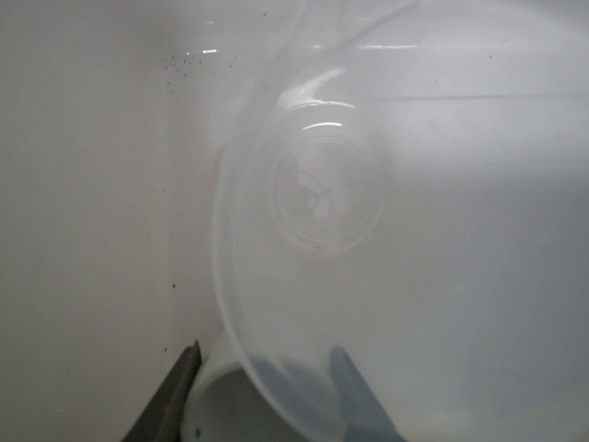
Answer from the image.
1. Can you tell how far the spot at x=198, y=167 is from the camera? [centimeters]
about 13.4 centimeters
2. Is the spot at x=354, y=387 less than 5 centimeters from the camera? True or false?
false
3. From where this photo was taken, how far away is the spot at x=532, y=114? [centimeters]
about 13.8 centimeters
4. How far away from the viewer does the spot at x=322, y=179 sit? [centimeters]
about 14.0 centimeters
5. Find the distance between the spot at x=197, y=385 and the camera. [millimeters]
about 81 millimeters
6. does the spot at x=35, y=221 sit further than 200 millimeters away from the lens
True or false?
false
